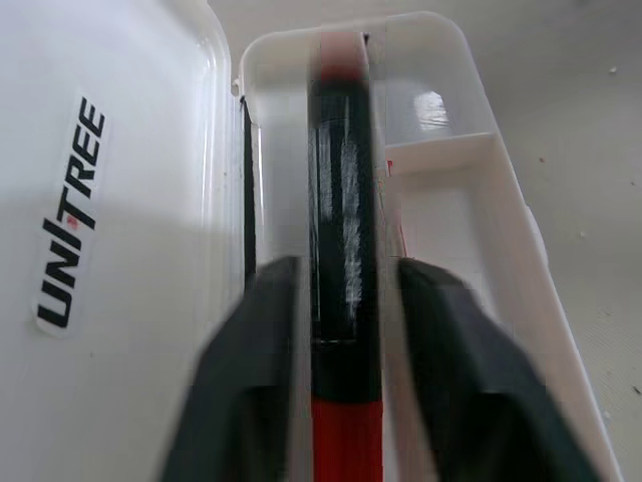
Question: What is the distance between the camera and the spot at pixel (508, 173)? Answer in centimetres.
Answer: 13.1

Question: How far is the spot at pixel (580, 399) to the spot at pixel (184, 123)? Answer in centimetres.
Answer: 13.7

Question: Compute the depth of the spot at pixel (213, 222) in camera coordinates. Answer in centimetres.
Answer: 11.6

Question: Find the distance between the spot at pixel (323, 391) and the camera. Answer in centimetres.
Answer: 9.5

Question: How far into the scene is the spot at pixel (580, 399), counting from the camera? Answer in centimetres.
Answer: 10.4

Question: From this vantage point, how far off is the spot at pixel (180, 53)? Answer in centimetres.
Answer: 12.6

